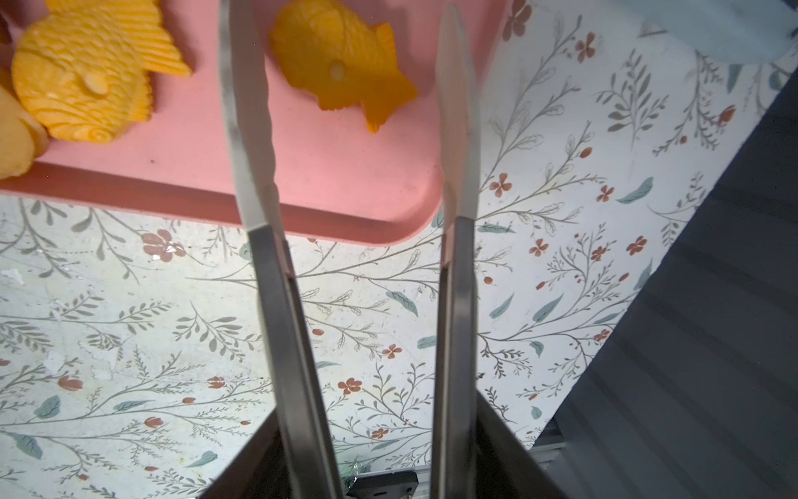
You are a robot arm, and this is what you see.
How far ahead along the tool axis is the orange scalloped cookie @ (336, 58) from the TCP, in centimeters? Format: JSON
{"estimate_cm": 6.8}
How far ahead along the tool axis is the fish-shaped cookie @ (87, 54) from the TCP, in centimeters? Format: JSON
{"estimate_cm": 4.9}
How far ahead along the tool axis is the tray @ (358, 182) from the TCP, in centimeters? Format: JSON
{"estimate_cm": 8.7}
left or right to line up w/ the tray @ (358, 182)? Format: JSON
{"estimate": "left"}
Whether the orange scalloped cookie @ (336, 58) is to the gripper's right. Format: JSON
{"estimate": false}
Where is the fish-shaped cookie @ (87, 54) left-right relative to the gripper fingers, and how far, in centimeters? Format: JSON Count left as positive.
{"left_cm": 10.4}
